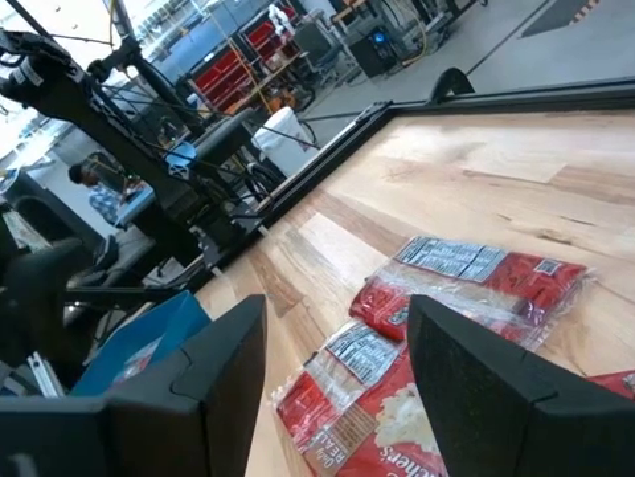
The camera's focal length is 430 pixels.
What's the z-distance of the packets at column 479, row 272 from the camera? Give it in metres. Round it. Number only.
0.35
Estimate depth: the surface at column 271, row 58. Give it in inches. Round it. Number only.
186
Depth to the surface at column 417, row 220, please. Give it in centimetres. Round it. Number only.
50
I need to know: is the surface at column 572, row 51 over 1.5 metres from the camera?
Yes.
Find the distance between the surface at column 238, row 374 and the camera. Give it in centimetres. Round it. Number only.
7
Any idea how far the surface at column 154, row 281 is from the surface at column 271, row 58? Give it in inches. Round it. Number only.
162
